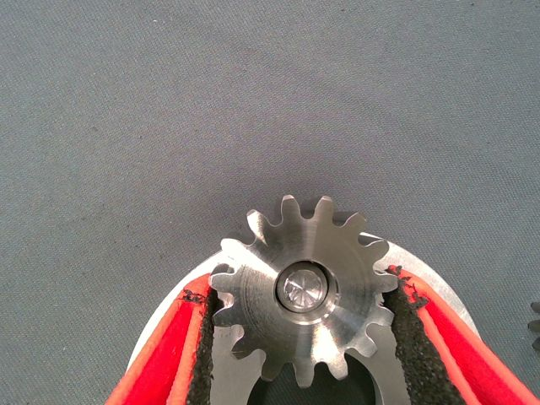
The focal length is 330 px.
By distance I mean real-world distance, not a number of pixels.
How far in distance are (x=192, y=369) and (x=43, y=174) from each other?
0.324ft

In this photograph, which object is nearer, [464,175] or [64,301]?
[64,301]

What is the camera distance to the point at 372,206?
0.137 metres

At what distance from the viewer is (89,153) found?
121 millimetres

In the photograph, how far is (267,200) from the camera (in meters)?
0.130

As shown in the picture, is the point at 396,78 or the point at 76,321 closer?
the point at 76,321

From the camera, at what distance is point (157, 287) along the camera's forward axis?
0.408 ft

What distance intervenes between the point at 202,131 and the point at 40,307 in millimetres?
89

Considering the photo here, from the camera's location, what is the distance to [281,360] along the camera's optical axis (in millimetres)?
81

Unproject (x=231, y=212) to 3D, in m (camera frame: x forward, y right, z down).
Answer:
(0.129, -0.017, 0.006)

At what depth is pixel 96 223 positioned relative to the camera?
0.121 m

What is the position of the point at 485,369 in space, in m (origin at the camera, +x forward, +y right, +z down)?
(0.060, 0.039, 0.032)

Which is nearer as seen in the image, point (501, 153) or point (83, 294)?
point (83, 294)

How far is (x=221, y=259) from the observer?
94mm

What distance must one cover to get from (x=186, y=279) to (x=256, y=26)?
104 millimetres

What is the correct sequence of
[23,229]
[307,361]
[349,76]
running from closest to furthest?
[307,361], [23,229], [349,76]

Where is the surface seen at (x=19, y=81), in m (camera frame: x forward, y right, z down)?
(0.118, -0.094, -0.043)

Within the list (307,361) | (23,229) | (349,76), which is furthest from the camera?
(349,76)

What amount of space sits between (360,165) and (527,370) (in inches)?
4.58

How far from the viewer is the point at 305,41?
136 millimetres

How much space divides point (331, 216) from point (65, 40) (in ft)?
0.396

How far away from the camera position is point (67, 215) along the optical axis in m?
0.120
